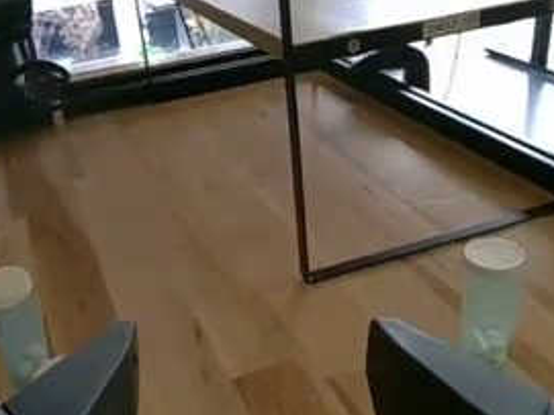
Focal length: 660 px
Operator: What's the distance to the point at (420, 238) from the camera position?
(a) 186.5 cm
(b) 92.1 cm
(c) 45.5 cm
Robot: c
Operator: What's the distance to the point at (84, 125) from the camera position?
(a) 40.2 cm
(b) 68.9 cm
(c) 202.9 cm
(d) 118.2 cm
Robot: b
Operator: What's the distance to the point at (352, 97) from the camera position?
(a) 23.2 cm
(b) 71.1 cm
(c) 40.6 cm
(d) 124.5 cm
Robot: b
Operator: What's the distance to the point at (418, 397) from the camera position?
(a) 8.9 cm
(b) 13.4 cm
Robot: a
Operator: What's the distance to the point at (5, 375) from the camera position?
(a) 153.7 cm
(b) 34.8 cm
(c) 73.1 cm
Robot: b
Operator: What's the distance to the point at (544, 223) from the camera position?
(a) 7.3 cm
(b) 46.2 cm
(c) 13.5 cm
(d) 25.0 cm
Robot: b
